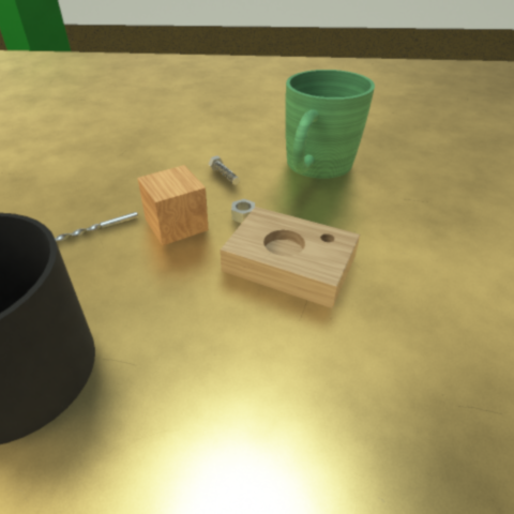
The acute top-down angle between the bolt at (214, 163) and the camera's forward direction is 34 degrees.
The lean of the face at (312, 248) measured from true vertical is 90 degrees.
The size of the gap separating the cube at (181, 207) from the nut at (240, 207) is 2 centimetres.
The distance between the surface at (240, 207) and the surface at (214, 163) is 8 centimetres.
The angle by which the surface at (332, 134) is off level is 86 degrees.
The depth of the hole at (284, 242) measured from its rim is 1 centimetre.
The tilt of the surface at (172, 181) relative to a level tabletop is 0 degrees.
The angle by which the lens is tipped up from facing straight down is 49 degrees.
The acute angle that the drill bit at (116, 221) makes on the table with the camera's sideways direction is 31 degrees.
